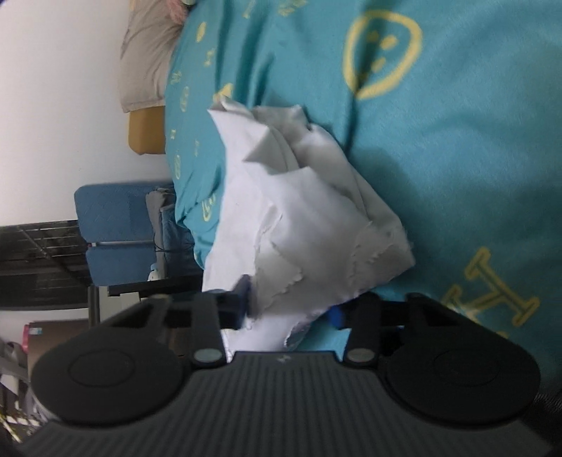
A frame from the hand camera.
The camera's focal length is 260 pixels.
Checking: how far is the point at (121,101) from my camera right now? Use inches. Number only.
35.3
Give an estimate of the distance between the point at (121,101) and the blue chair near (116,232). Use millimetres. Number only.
774
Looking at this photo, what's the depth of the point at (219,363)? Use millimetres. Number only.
55
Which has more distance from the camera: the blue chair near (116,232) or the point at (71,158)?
blue chair near (116,232)
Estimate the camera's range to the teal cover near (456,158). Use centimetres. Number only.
10.5
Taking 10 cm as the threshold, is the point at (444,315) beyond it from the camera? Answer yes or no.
no
